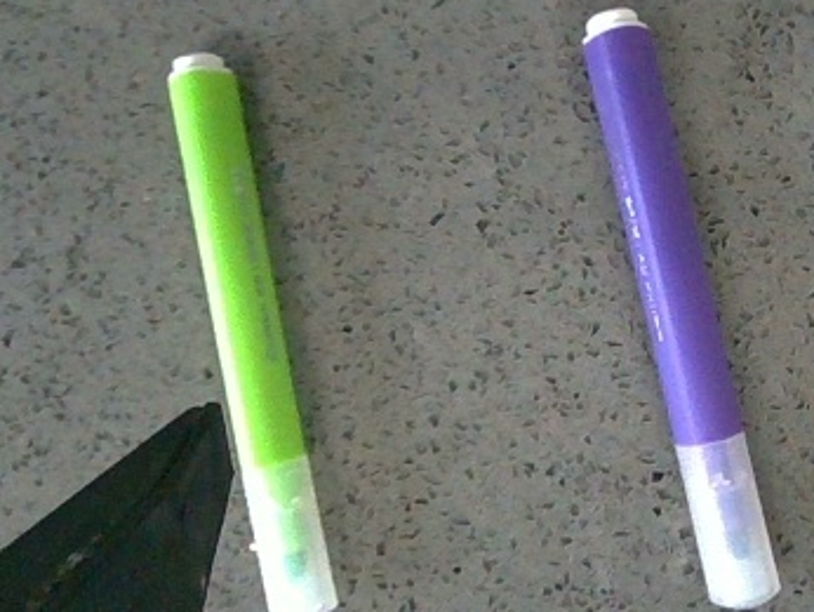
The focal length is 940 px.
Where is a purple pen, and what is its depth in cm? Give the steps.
Position in the image: (657, 210)
Endpoints: (610, 10), (749, 608)
Span in pixels = sqrt((749 - 610)**2 + (608 - 10)**2) = 614 px
True span ~ 13.2 cm
Depth = focal length * true span / span in pixels = 940 * 13.2 / 614 = 20.2 cm
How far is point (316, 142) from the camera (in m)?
0.225
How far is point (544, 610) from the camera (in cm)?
20.8
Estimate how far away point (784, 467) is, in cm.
20.6
